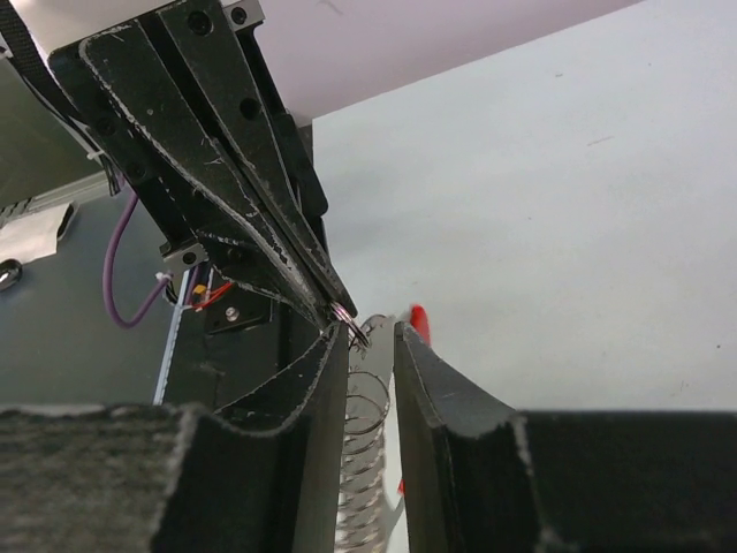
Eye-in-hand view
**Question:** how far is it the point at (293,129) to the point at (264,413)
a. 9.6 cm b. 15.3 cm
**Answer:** b

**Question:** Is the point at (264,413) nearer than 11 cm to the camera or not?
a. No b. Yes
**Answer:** b

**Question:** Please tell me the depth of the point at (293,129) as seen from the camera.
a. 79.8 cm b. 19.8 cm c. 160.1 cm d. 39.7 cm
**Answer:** b

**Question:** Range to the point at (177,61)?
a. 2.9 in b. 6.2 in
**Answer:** b

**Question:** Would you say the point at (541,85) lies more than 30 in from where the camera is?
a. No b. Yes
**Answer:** a

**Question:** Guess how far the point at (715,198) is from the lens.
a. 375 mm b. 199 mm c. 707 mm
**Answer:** a

